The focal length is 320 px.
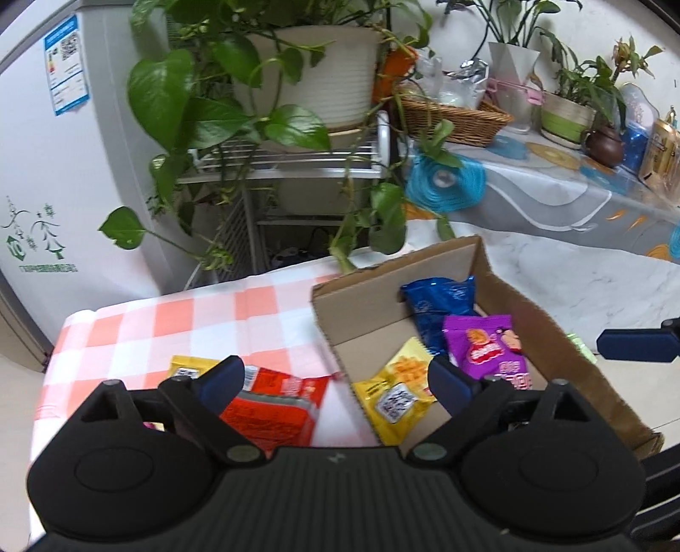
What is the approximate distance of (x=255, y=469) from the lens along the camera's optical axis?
0.05m

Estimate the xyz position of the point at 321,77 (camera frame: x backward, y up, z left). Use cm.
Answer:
(-27.3, 21.1, 1.6)

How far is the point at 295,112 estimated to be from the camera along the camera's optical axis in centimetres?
25.6

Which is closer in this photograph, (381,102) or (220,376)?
(220,376)

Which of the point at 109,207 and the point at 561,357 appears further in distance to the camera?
the point at 109,207

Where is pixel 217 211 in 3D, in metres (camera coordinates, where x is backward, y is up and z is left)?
(-0.561, 0.140, 0.226)

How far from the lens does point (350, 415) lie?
0.869 ft

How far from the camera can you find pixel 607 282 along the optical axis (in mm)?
457

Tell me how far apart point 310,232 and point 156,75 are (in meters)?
0.68

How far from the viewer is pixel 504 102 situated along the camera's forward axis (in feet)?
1.65

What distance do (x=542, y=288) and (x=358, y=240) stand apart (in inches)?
13.71

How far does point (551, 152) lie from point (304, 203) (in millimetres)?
499

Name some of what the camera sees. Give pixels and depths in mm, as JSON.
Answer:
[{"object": "small yellow packet", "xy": [185, 367], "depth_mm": 291}, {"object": "red snack packet", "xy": [272, 408], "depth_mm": 239}]

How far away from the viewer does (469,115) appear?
37.1 centimetres

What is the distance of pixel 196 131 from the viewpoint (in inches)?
9.11

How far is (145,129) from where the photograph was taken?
0.652ft

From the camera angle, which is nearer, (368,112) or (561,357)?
(561,357)

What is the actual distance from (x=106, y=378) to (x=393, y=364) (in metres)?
0.32
